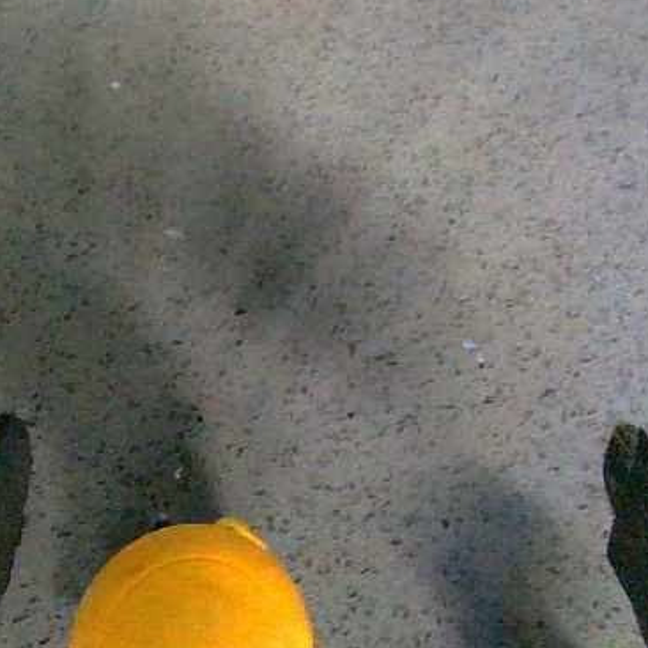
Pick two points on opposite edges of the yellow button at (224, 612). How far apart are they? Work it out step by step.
Real size: about 3.4 cm
Edges: (77, 612), (308, 612)
Apparent size = 308 - 77 = 231 px
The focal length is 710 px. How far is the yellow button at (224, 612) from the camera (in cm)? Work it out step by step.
Depth = focal length * real size / apparent size = 710 * 3.4 / 231 = 10.5 cm
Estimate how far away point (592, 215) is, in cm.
24.3
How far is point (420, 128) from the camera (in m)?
0.25
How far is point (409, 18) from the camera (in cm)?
26.7
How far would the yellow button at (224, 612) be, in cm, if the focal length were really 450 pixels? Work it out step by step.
Depth = focal length * real size / apparent size = 450 * 3.4 / 231 = 6.6 cm
